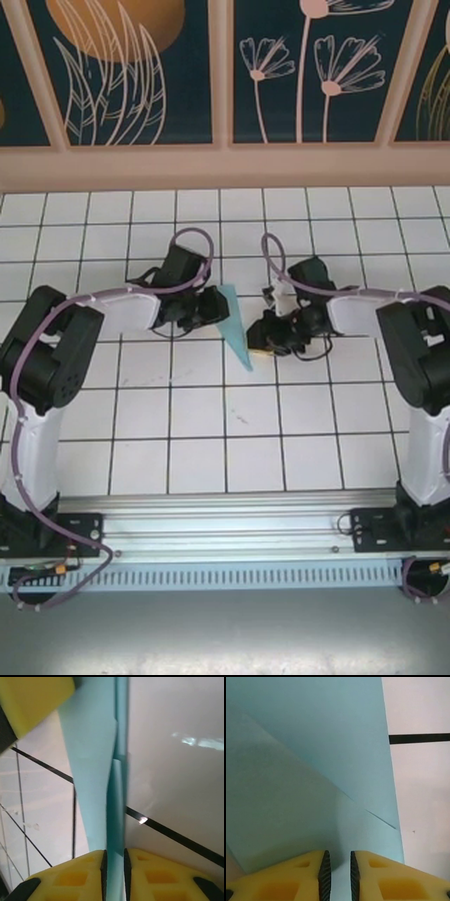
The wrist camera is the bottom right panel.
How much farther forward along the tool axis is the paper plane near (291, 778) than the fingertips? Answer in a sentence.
The approach-axis offset between the TCP and the paper plane near (291, 778) is 0.8 centimeters.
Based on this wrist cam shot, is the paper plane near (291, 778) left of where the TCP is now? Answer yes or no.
Yes.
